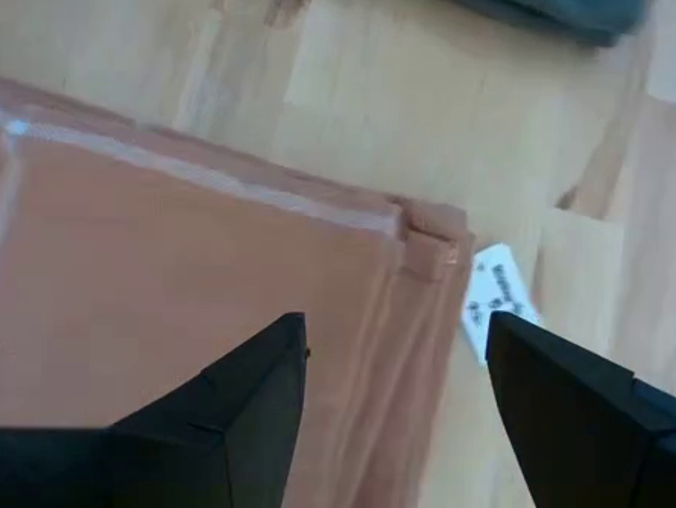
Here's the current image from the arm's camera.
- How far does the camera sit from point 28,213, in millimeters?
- Roughly 197 millimeters.
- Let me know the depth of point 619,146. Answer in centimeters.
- Roughly 24.7 centimeters.
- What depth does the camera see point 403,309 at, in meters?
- Roughly 0.219 meters.
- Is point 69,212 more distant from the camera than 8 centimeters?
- Yes.
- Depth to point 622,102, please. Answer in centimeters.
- Roughly 25.1 centimeters.
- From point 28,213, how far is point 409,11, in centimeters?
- Roughly 19.4 centimeters.
